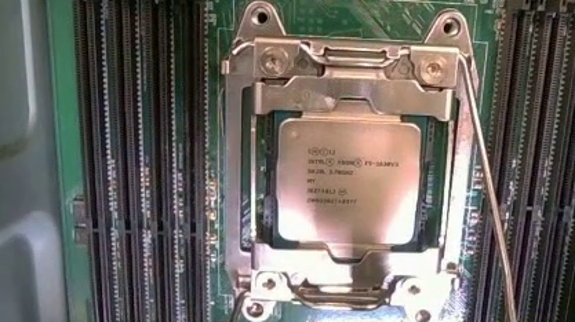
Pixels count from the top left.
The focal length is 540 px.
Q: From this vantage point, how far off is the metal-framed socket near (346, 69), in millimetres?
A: Roughly 159 millimetres
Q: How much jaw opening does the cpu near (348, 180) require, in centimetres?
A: Roughly 4.3 centimetres
